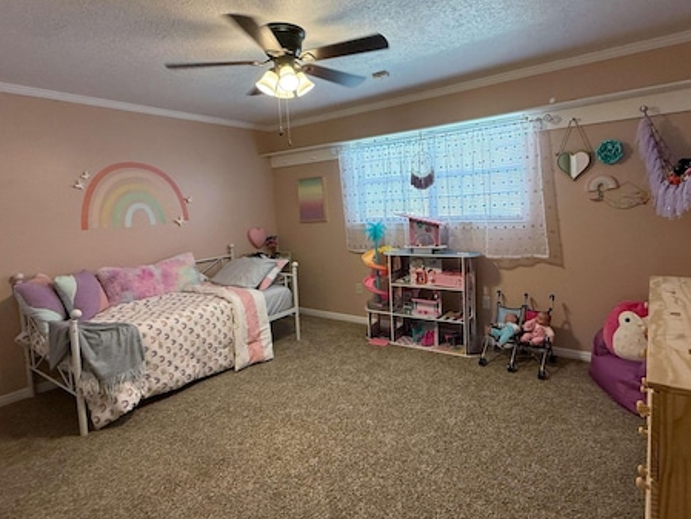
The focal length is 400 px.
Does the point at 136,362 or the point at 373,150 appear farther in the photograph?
the point at 373,150

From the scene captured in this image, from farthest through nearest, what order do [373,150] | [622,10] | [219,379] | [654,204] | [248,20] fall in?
[373,150] → [219,379] → [654,204] → [622,10] → [248,20]

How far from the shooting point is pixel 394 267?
3987mm

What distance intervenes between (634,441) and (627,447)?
88mm

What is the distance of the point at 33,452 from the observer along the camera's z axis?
2.52 metres

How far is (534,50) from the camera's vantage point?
269 cm

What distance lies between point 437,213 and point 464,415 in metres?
1.89

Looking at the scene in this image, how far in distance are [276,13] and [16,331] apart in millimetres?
3073

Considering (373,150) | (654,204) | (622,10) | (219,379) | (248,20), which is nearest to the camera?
(248,20)

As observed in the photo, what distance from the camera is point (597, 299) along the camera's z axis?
3104 mm

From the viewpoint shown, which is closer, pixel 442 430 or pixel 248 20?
pixel 248 20

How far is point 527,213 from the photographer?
3283 mm

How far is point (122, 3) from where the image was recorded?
196 cm

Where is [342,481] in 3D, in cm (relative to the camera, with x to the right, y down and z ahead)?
(-1, 108, 207)

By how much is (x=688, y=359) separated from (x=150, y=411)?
2.99 m

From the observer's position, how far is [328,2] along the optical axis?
6.54ft

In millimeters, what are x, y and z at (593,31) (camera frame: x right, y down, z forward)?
(1583, -1455, 2394)

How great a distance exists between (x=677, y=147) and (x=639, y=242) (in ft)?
2.32

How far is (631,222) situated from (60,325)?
3.97m

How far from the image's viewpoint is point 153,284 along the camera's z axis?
368 centimetres

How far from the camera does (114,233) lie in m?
3.75

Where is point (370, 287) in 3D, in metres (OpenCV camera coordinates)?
(0.26, 0.26, 4.02)

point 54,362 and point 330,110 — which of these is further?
point 330,110
